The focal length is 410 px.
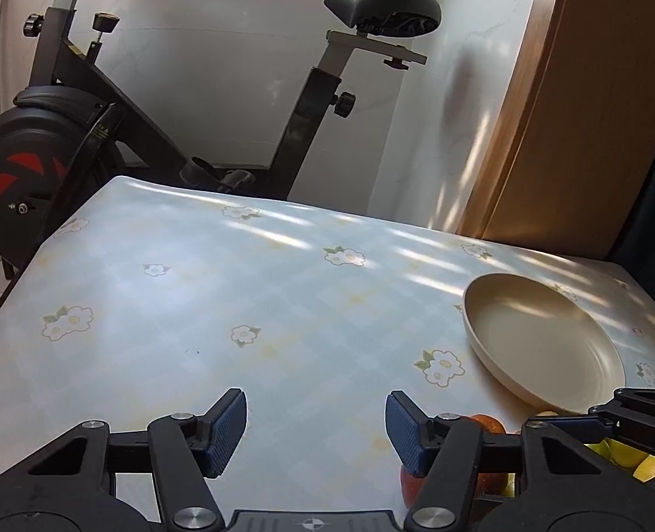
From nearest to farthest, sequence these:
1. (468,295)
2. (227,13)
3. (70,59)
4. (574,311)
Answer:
(468,295) → (574,311) → (70,59) → (227,13)

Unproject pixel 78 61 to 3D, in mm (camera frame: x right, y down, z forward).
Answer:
(-502, -435, 640)

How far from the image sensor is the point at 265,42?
93.1 cm

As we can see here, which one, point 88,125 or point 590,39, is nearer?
point 590,39

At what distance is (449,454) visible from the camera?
7.9 centimetres

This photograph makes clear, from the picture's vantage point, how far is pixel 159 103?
979 millimetres

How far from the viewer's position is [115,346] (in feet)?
0.871

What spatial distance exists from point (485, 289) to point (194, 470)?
38.6cm

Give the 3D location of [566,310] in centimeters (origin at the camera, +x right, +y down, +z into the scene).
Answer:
(27.7, 4.6, 41.0)

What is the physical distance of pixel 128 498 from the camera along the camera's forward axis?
177 millimetres

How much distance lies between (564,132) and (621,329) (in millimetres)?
295

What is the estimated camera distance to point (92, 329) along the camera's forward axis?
272 millimetres

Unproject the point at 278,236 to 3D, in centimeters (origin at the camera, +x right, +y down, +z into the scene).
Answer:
(-5.3, -3.2, 44.0)

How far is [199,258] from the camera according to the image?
37.8 centimetres

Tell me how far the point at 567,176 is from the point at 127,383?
25.26 inches

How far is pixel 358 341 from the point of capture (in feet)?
1.075

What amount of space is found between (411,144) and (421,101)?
11.0cm

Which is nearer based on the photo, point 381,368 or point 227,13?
point 381,368

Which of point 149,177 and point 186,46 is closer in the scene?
point 149,177

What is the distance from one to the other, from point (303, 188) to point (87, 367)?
98.4cm

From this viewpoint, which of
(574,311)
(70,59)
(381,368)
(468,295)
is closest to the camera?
(381,368)

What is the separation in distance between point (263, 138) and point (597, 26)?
872 millimetres

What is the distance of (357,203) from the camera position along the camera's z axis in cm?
122.2
